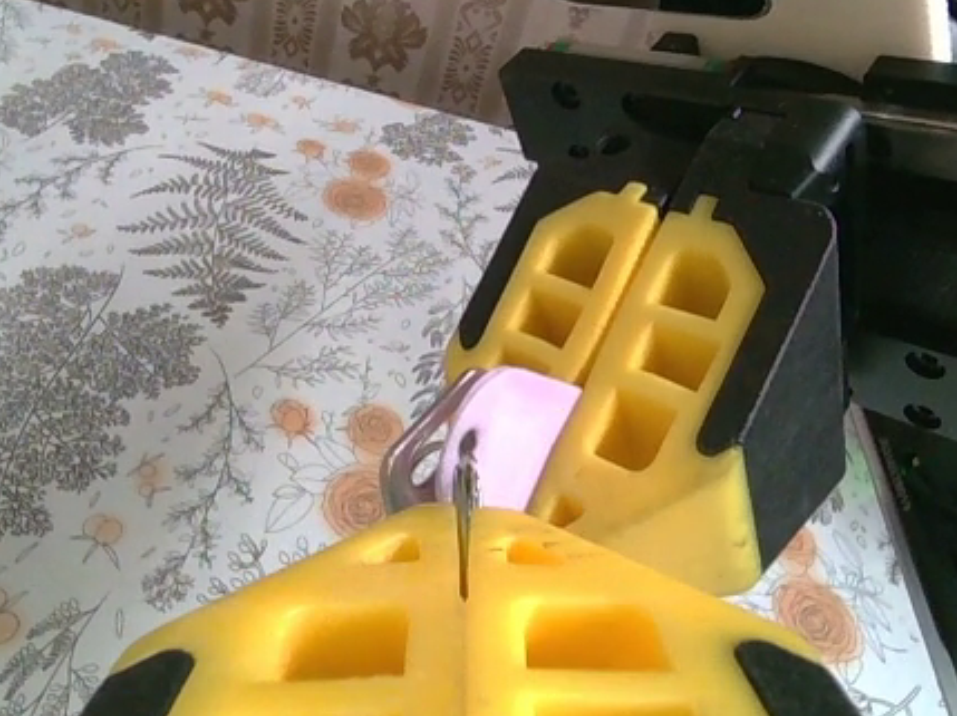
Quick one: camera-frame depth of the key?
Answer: 11 cm.
